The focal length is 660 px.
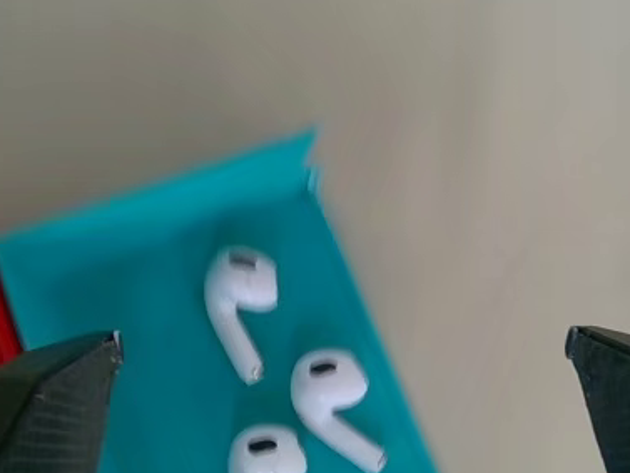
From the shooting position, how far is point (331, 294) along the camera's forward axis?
0.200 metres

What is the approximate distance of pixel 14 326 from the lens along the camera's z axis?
17.5 centimetres

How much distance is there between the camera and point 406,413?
0.192m

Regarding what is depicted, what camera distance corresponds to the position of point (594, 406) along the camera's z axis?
96 mm

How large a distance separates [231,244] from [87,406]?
115 millimetres

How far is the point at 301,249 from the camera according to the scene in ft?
0.665

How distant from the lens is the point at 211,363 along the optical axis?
0.193 meters

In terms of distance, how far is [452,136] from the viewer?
0.229m

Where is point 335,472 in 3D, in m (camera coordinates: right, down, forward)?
(0.006, 0.069, 0.188)

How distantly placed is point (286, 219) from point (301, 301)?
0.026 meters

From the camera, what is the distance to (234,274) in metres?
0.189

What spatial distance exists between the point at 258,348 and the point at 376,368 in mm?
36

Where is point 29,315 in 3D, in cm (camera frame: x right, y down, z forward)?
(-7.7, 2.1, 17.4)

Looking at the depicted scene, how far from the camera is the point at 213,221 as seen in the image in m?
0.202

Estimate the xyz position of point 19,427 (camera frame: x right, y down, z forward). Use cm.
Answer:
(-3.0, 1.9, 6.5)

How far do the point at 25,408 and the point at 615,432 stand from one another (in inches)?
2.93
